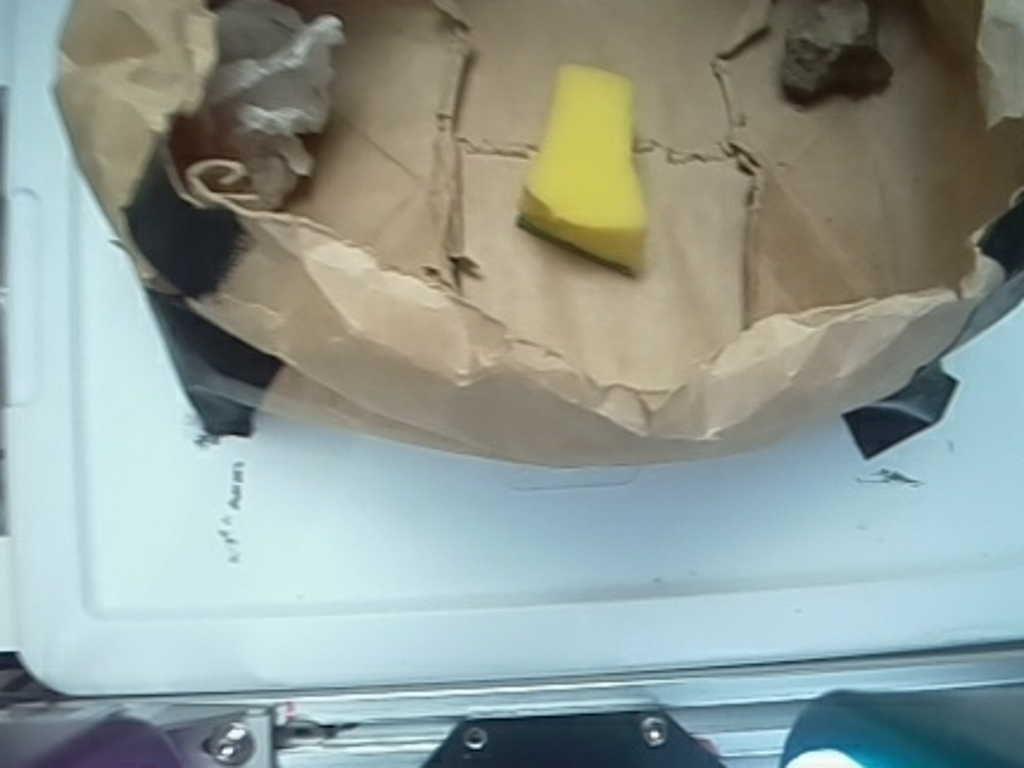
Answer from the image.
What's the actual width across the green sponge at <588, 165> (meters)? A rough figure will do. About 0.03 m
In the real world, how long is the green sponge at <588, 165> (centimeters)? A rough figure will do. About 6 cm
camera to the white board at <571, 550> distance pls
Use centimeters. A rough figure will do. About 28 cm
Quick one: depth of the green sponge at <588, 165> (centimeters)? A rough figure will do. About 26 cm
